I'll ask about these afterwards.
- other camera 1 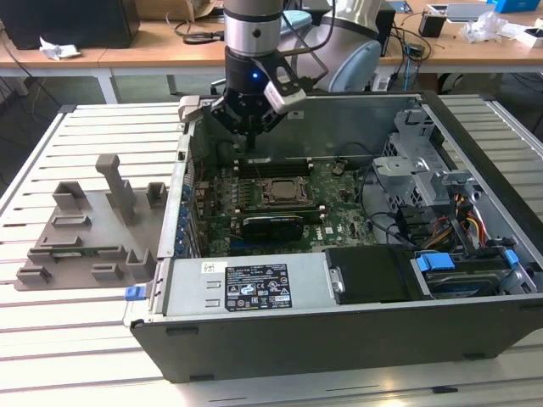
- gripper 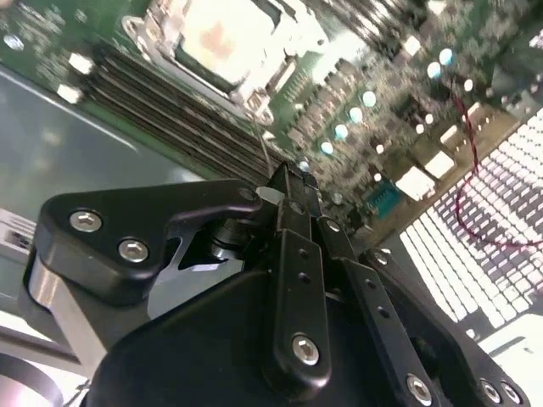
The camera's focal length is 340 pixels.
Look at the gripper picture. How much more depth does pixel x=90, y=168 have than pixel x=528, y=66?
40 mm.

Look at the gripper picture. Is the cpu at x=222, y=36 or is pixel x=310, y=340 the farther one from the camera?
The cpu at x=222, y=36.

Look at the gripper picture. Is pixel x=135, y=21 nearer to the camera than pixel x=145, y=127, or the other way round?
Pixel x=135, y=21.

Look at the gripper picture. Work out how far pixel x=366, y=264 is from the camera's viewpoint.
117 mm.

